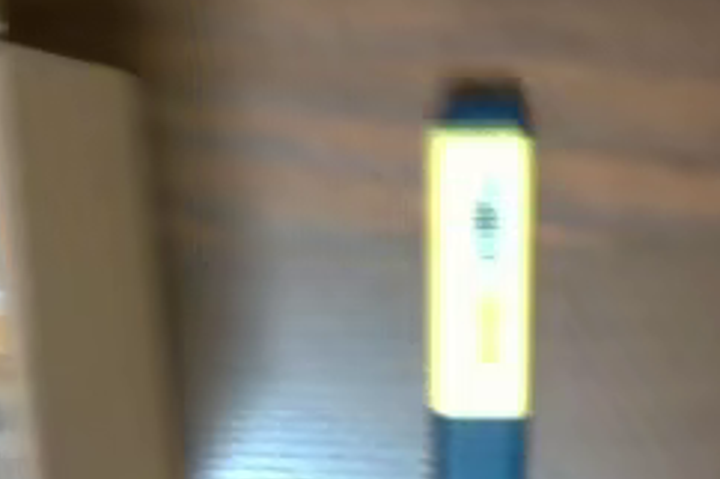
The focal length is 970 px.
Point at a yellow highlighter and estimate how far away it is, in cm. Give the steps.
Pixel: (477, 138)
Edges: (426, 309), (531, 309)
Size in pixels = 531 - 426 = 105 px
Real size ≈ 2.7 cm
Depth = focal length × real size / size in pixels = 970 × 2.7 / 105 = 24.9 cm
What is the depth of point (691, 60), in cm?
25.9
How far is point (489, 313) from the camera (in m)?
0.252
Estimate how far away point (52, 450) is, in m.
0.177
